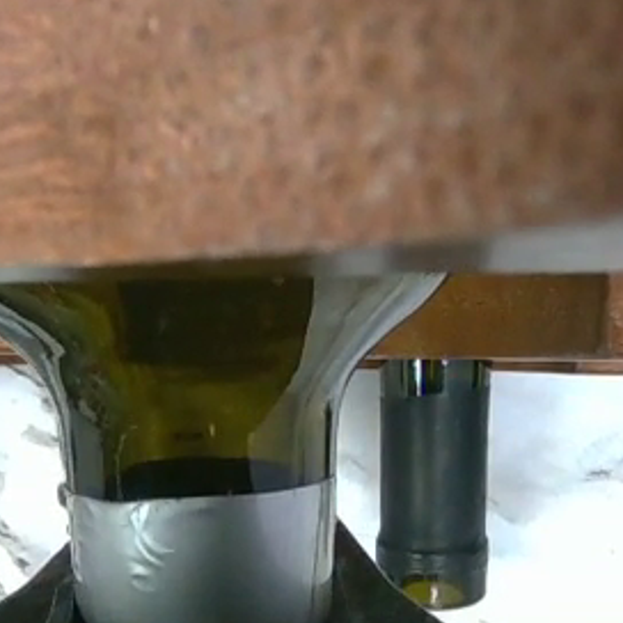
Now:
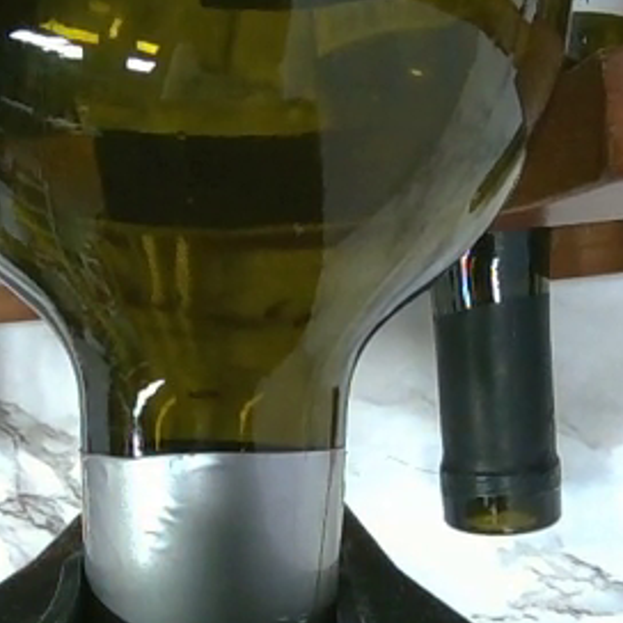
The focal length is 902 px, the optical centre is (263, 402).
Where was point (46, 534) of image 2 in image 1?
out of view
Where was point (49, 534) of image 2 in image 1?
out of view
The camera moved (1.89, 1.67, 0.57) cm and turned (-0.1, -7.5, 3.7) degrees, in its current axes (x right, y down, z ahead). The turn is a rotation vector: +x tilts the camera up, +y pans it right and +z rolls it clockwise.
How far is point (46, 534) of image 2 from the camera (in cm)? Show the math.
Match in image 1: out of view, so can't triangulate
Depth by eye ≈ 32.6 cm
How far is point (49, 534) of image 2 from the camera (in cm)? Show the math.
Match in image 1: out of view, so can't triangulate
Depth by eye ≈ 32.6 cm
